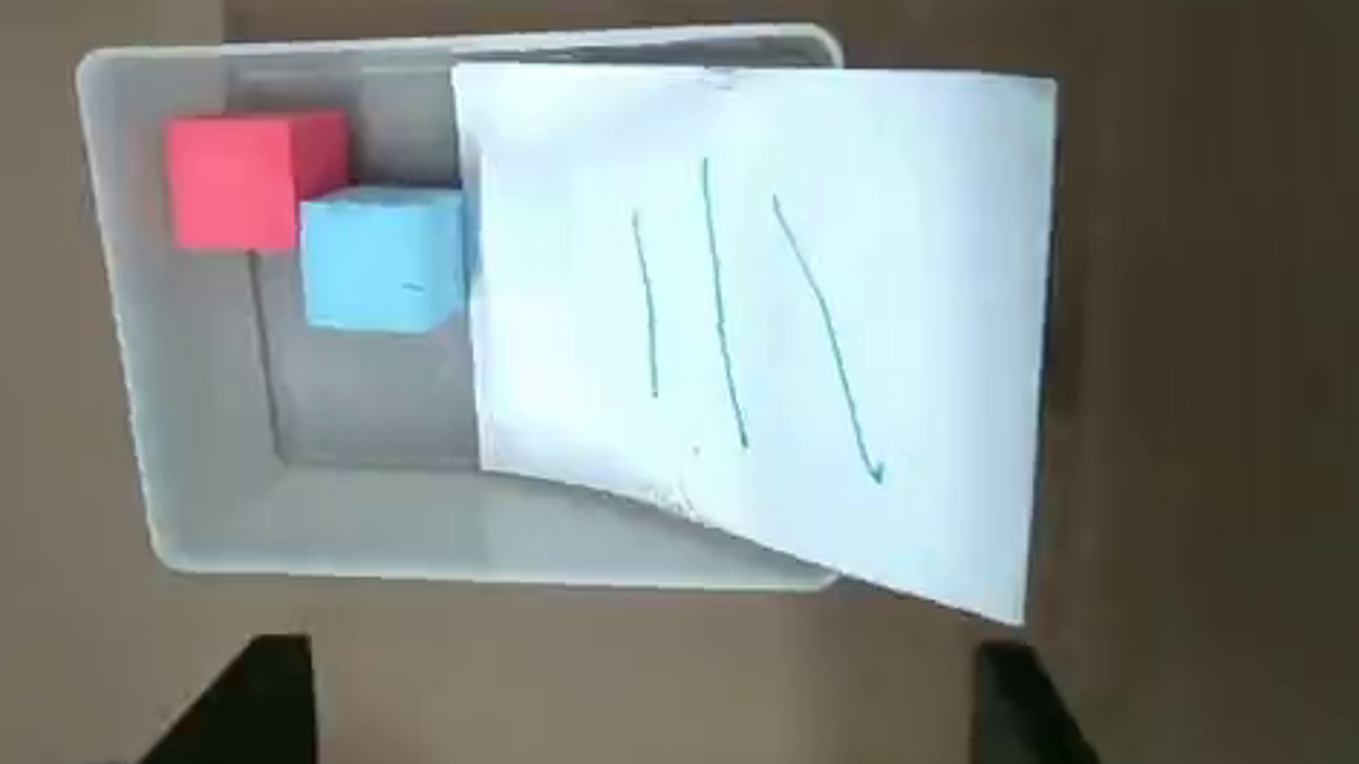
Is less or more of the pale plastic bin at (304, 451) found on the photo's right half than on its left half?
Less
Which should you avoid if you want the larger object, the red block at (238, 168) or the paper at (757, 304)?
The red block
